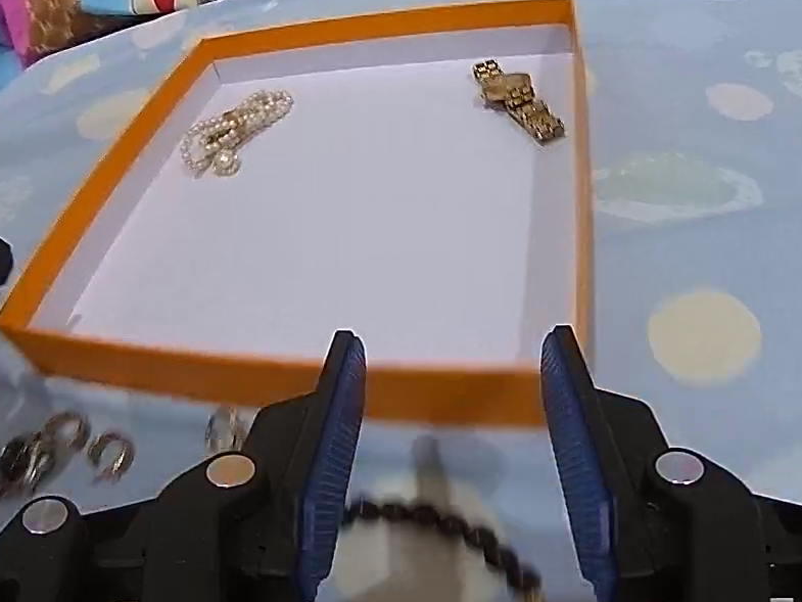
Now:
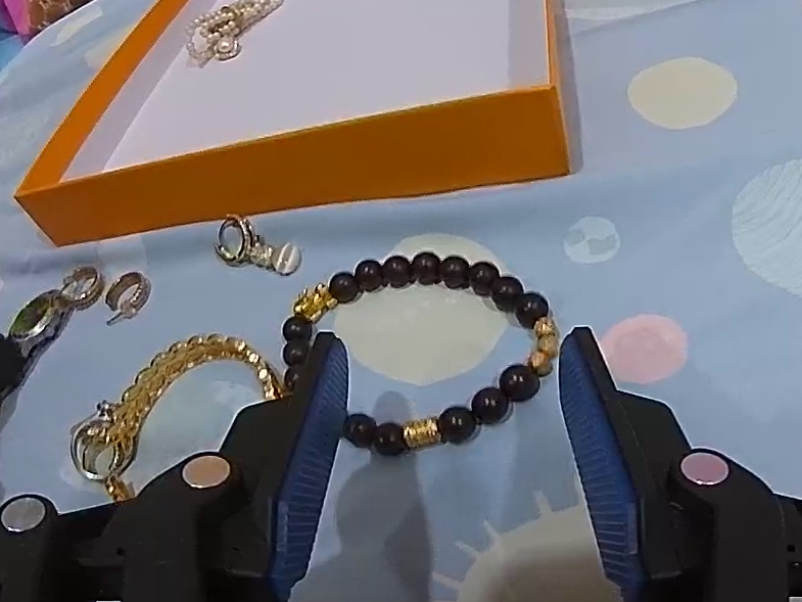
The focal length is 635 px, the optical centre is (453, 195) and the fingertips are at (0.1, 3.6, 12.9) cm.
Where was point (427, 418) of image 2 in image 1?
out of view
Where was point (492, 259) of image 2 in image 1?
[492, 523]
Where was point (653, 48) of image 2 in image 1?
[680, 271]
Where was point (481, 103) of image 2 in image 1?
[501, 369]
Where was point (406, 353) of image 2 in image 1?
out of view
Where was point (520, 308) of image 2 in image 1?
[512, 577]
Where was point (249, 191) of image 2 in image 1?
[242, 384]
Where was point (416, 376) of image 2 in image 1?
out of view
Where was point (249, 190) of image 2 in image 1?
[242, 383]
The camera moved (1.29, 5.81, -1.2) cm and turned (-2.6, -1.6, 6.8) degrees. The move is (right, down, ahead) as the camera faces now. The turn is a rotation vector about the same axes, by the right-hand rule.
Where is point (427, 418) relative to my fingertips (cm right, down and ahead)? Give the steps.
Match in image 1: out of view, so can't triangulate
Depth by eye ≈ 13.5 cm
Right of the camera ≈ -0.6 cm
Down from the camera ≈ 5.0 cm
Offset = (right, down, depth) − fingertips = (-0.6, 5.0, 13.5) − (0.1, 3.6, 12.9) = (-0.7, 1.4, 0.6) cm
Between the fingers? maybe
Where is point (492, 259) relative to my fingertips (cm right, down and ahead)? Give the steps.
Match in image 1: (492, 523)
Lens distortion: too large to triangulate
Depth by eye ≈ 16.5 cm
Right of the camera = (x − centre x) × depth ÷ focal length = (492 − 453) × 16.5 ÷ 635 = 1.0 cm
Down from the camera = (y − centre y) × depth ÷ focal length = (259 − 195) × 16.5 ÷ 635 = 1.7 cm
Offset = (right, down, depth) − fingertips = (1.0, 1.7, 16.5) − (0.1, 3.6, 12.9) = (0.9, -1.9, 3.6) cm
Between the fingers? no
